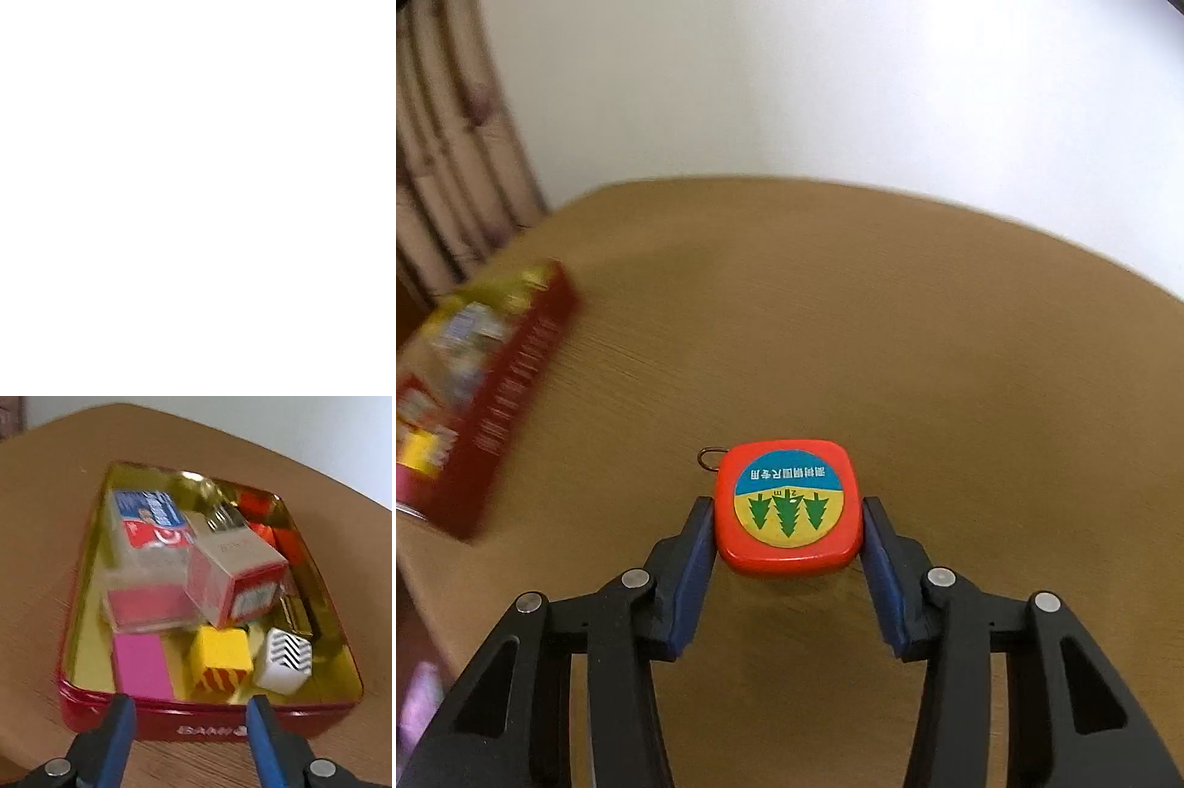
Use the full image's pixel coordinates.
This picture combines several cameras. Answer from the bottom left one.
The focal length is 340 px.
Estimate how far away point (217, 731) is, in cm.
18.0
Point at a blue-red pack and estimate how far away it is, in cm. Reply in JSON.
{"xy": [148, 519], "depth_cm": 25.7}
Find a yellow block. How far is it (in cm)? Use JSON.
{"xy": [221, 663], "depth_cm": 19.2}
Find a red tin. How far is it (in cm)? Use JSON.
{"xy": [212, 730], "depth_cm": 17.9}
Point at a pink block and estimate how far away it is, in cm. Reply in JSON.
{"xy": [140, 666], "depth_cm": 19.2}
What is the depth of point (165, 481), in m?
0.303
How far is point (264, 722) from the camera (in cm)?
9.6
